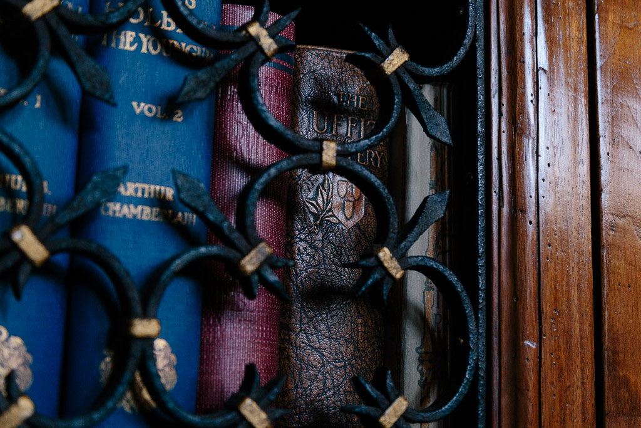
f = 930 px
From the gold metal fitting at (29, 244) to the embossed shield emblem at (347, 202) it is 7 in.
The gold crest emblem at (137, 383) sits 16 in from the camera.
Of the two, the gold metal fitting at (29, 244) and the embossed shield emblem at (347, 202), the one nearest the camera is the gold metal fitting.
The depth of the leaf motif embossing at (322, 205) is 20 in.
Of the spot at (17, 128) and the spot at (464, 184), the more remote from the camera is the spot at (464, 184).
